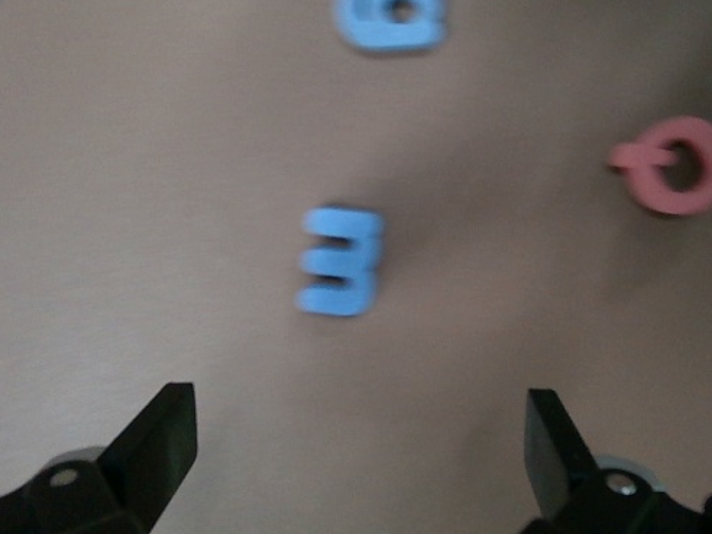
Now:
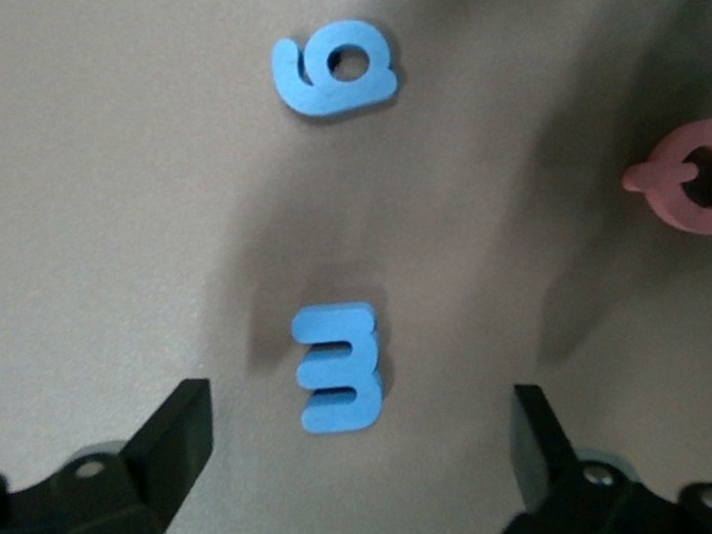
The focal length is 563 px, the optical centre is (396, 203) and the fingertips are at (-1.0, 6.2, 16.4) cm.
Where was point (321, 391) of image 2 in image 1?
[318, 276]
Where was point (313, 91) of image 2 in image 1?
[366, 26]
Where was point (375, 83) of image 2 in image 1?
[422, 29]
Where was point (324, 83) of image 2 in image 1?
[377, 21]
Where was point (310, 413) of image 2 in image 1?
[305, 293]
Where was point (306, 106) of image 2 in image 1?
[356, 38]
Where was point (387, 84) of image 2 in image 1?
[431, 32]
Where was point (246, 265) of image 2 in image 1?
[281, 163]
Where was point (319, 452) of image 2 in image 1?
[306, 330]
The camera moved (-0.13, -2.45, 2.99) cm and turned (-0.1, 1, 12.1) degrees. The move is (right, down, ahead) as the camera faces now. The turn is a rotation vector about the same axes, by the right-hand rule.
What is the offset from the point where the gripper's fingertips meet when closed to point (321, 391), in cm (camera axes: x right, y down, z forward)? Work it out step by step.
Match in image 1: (318, 276)
Lens distortion: small
With the camera's turn undone = (318, 276) rotated by (0.1, -1, -12.1) degrees = (325, 291)
Parallax in y = 291 − 391 = -100 px
Pixels from centre = 291 − 203 = 88 px
Depth = (focal length × move down − pixels from centre × move ahead) ÷ parallax = (563 × (-2.45) − 88 × 2.99) ÷ (-100) = (-1379.35 − 263.12) ÷ (-100) = -1642.47 ÷ (-100) = 16.4 cm
Right of the camera = (x − centre x) × depth ÷ focal length = (321 − 396) × 16.4 ÷ 563 = -2.2 cm
Down from the camera = (y − centre y) × depth ÷ focal length = (391 − 203) × 16.4 ÷ 563 = 5.5 cm
Offset = (right, down, depth) − fingertips = (-2.2, 5.5, 16.4) − (-1.0, 6.2, 16.4) = (-1.2, -0.7, 0.0) cm
Would the fingertips close on that exact spot? yes
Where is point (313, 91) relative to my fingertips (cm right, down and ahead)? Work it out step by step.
Match in image 1: (366, 26)
Lens distortion: small
With the camera's turn undone = (366, 26) rotated by (0.1, -1, -12.1) degrees = (320, 36)
Parallax in y = 36 − 91 = -55 px
Pixels from centre = 36 − 203 = -167 px
Depth = (focal length × move down − pixels from centre × move ahead) ÷ parallax = (563 × (-2.45) − (-167) × 2.99) ÷ (-55) = (-1379.35 − (-499.33)) ÷ (-55) = -880.02 ÷ (-55) = 16.0 cm
Right of the camera = (x − centre x) × depth ÷ focal length = (313 − 396) × 16.0 ÷ 563 = -2.4 cm
Down from the camera = (y − centre y) × depth ÷ focal length = (91 − 203) × 16.0 ÷ 563 = -3.2 cm
Offset = (right, down, depth) − fingertips = (-2.4, -3.2, 16.0) − (-1.0, 6.2, 16.4) = (-1.4, -9.4, -0.4) cm
Would the fingertips close on that exact spot? no
